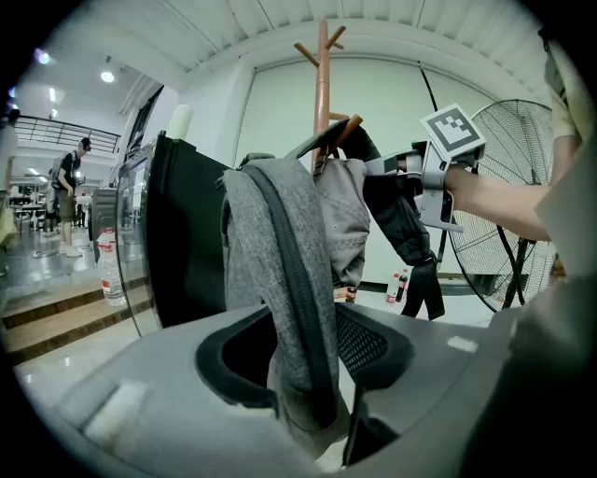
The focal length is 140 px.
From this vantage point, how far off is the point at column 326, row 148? ~0.226 meters
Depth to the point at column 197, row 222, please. ~0.313 meters
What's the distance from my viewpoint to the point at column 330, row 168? ~0.200 meters
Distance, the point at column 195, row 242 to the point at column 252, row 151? ~1.055 meters
